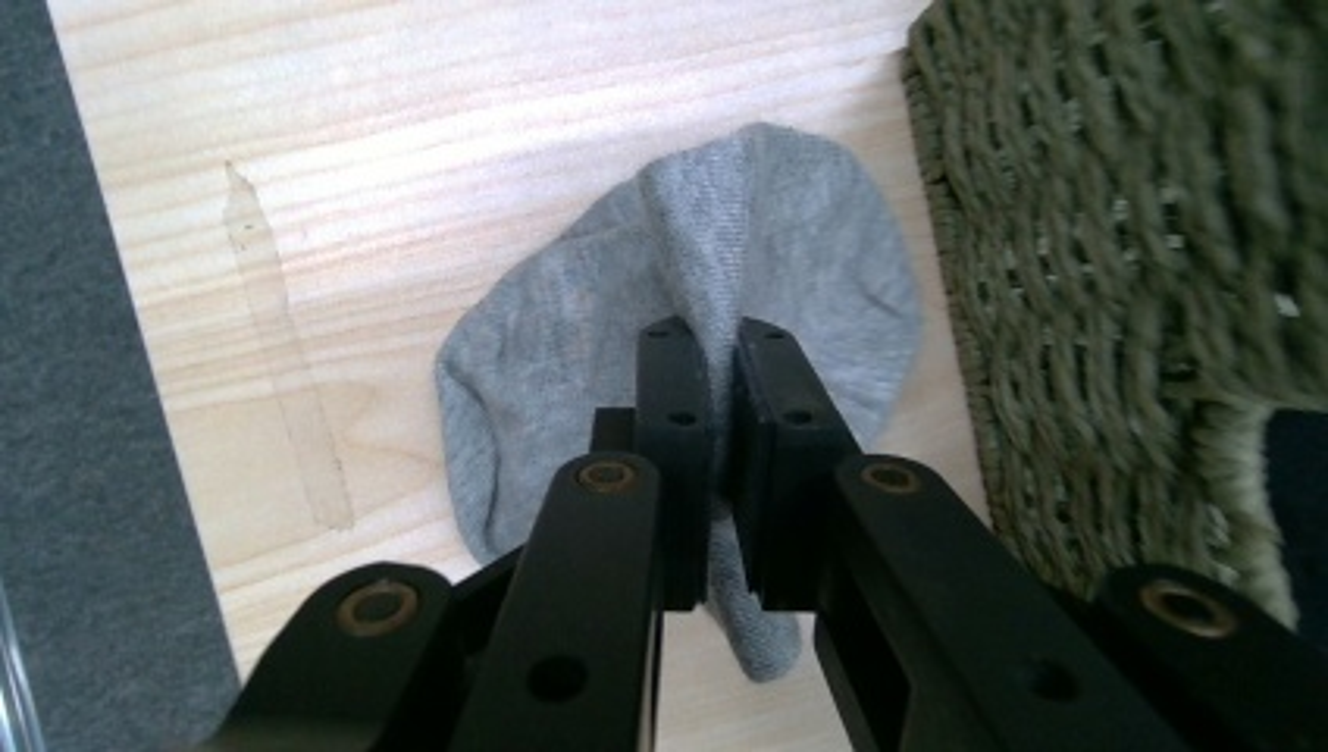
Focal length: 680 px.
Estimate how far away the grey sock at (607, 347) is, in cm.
16.3
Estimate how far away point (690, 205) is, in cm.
11.6
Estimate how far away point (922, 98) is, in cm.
16.0
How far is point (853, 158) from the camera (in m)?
0.161
